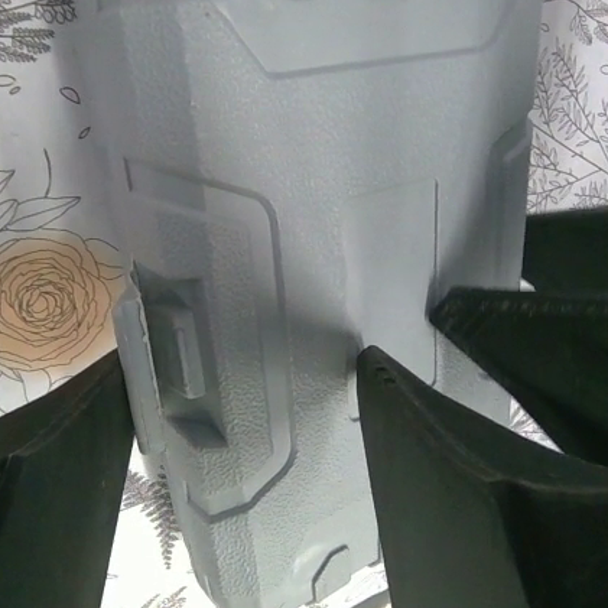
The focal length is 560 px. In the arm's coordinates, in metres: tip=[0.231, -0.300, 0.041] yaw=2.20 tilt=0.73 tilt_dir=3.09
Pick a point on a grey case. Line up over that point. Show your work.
Grey case: at (309, 98)
Spot straight below the gripper: (246, 357)
Offset right in the picture ~ 0.006 m
Offset up in the picture ~ 0.065 m
Picture right, in the arm's axes = (cos(yaw), sin(yaw)) = (cos(2.20), sin(2.20)) = (-0.589, 0.808)
Picture up, in the arm's axes = (-sin(yaw), cos(yaw)) = (-0.808, -0.589)
Move = offset right * picture right + offset up * picture up = 0.006 * (-0.589, 0.808) + 0.065 * (-0.808, -0.589) = (-0.056, -0.033) m
Goal = tip + move = (0.231, -0.300) + (-0.056, -0.033) = (0.175, -0.333) m
Length of the move = sqrt((-0.056)**2 + (-0.033)**2) = 0.065 m
Lined up to begin with (within 0.02 m)? 0.065 >= 0.02, so no
